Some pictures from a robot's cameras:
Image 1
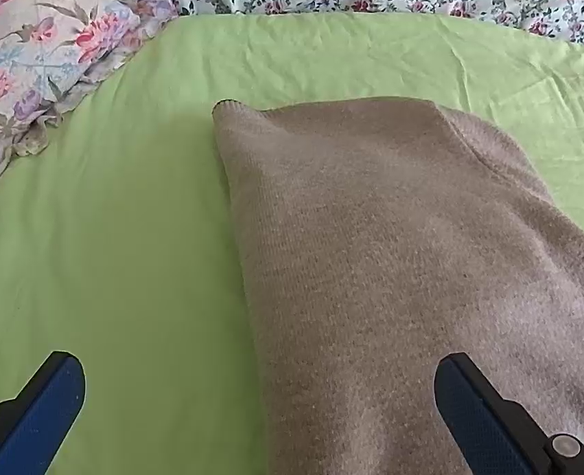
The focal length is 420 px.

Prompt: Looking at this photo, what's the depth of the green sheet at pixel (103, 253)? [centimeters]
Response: 30.2

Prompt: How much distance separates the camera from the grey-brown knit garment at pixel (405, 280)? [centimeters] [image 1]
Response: 20.9

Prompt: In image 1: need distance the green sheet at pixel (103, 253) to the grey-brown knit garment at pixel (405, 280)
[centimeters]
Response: 22.2

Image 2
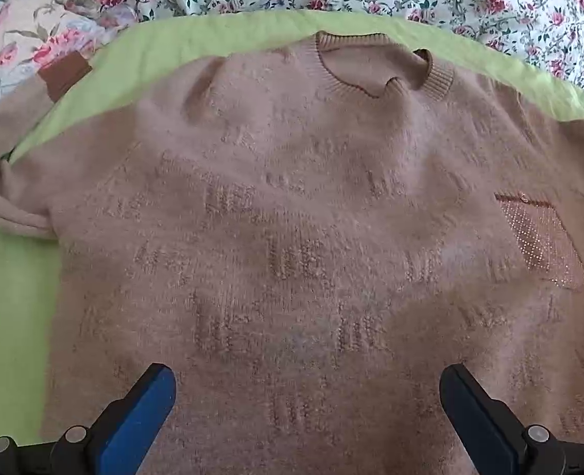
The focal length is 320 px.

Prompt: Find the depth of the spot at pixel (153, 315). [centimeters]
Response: 13.2

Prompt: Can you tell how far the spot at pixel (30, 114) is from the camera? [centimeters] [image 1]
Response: 39.5

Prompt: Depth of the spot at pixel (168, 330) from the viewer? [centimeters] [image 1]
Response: 25.7

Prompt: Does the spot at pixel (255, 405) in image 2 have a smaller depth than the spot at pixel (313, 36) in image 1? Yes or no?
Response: Yes.

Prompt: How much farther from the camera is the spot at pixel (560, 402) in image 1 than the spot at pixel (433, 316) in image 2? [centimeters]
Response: 3.4

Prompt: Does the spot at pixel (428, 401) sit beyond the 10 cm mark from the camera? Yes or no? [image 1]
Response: Yes.

